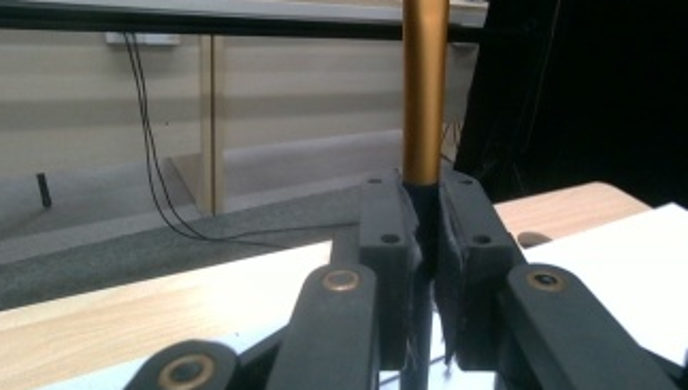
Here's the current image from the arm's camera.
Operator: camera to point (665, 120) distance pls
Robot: Around 46.3 in.
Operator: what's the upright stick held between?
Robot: the gripper's two jaws
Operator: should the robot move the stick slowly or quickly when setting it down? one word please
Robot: slowly
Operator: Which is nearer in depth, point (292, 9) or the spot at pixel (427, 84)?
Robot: The spot at pixel (427, 84).
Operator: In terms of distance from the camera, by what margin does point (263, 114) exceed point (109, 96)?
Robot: Estimated 11.0 in.
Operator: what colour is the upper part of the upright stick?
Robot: the upper part is a golden brown colour.
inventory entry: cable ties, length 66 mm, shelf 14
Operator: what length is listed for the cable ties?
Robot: the cable ties are listed as 66 mm long.
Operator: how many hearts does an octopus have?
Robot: an octopus has three hearts.
